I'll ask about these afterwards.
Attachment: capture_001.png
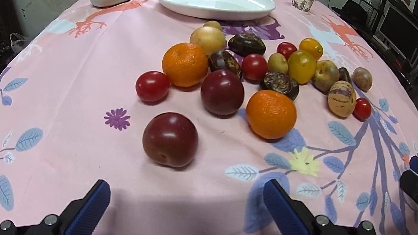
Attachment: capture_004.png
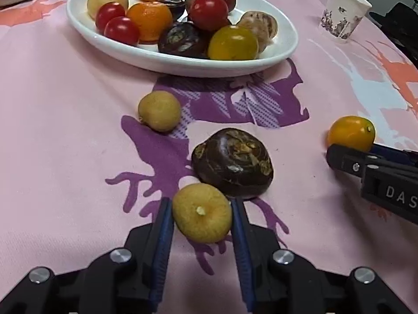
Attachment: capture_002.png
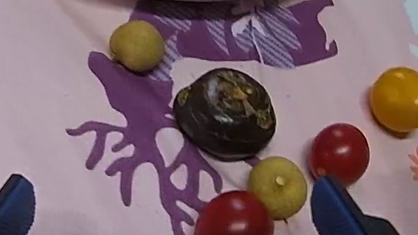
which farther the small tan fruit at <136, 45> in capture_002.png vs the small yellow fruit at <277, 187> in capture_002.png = The small tan fruit.
